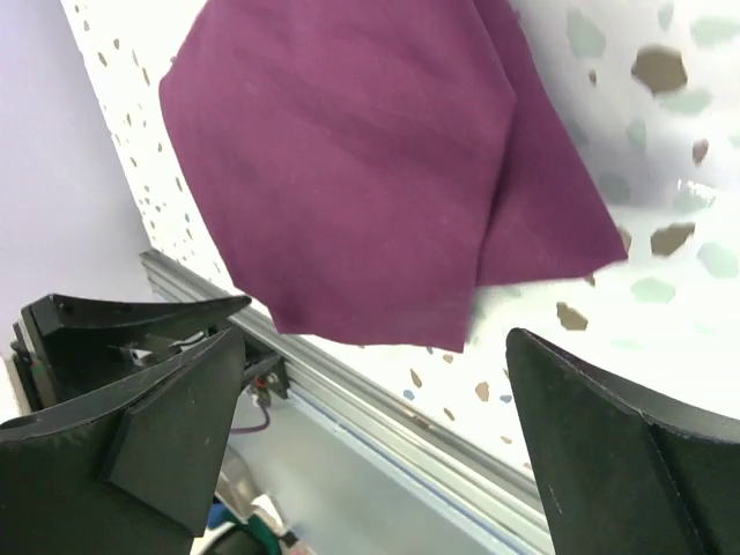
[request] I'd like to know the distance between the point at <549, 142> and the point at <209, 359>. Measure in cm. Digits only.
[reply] 13.9
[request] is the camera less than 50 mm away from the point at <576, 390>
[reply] no
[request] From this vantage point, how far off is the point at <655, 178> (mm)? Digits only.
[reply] 192
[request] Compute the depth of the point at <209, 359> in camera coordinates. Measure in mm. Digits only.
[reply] 118
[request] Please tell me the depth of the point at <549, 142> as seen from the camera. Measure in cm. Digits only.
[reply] 16.9
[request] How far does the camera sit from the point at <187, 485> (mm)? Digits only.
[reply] 106
